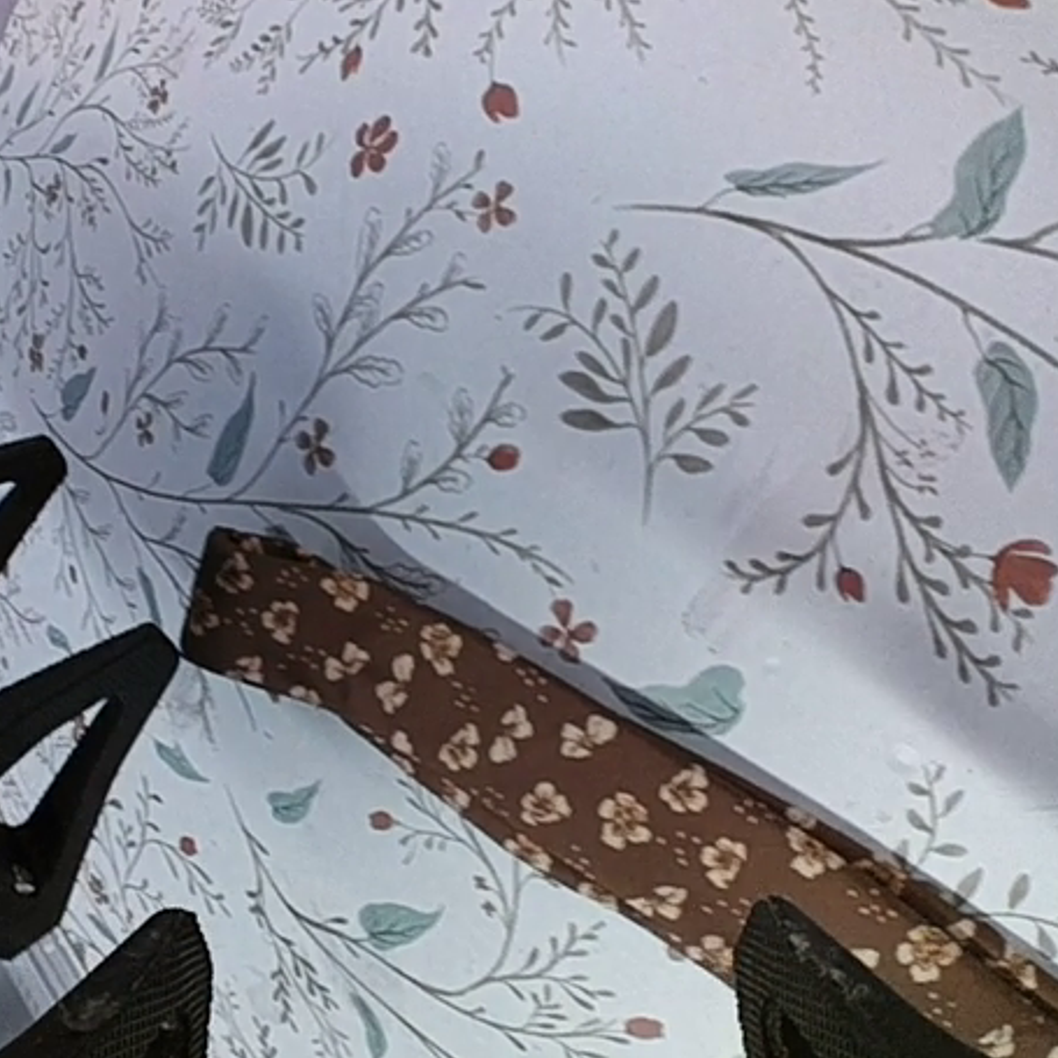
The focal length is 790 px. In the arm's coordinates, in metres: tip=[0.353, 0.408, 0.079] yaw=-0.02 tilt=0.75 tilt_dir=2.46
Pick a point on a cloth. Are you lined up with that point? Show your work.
Cloth: at (584, 794)
Spot straight below the gripper: (657, 810)
Gap right in the picture ≈ -0.015 m
Gap up in the picture ≈ 0.001 m
Picture right, in the arm's axes = (cos(yaw), sin(yaw)) = (cos(-0.02), sin(-0.02)) = (1.000, -0.020)
Picture up, in the arm's axes = (-sin(yaw), cos(yaw)) = (0.020, 1.000)
Move = gap right * picture right + gap up * picture up = -0.015 * (1.000, -0.020) + 0.001 * (0.020, 1.000) = (-0.015, 0.001) m
Target = tip + move = (0.353, 0.408) + (-0.015, 0.001) = (0.338, 0.409) m
Length of the move = sqrt((-0.015)^2 + 0.001^2) = 0.015 m
Lined up (within 0.02 m)? 0.015 < 0.02, so yes
